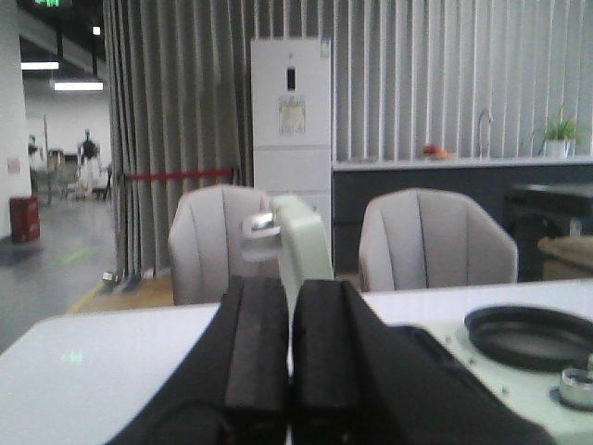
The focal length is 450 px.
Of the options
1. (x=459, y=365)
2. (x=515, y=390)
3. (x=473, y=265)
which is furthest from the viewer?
(x=473, y=265)

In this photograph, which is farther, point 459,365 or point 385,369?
point 459,365

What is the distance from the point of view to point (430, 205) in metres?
1.462

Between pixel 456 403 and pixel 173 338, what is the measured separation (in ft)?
2.380

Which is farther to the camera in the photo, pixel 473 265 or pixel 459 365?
pixel 473 265

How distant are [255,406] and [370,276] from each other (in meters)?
1.266

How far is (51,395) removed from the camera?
57.7cm

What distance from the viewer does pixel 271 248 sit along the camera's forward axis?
37.4cm

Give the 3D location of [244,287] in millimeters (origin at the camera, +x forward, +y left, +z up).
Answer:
(108, 13, -20)

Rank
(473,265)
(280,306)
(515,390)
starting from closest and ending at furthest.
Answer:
(280,306), (515,390), (473,265)

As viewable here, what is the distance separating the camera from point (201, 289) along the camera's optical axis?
1656mm

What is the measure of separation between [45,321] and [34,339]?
8.4cm

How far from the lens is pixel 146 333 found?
2.481 ft

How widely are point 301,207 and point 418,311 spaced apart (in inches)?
20.12

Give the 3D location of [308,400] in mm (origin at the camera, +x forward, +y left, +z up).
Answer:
(76, -2, -33)

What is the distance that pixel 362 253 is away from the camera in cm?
132.1

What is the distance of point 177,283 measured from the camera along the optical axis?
61.98 inches

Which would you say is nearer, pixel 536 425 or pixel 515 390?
pixel 536 425

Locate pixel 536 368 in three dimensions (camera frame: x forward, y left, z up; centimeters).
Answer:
(48.0, -25.0, -17.4)

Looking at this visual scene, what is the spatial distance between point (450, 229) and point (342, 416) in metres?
1.430

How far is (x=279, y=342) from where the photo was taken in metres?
0.089

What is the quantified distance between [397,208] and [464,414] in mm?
1408

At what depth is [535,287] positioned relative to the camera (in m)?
0.960
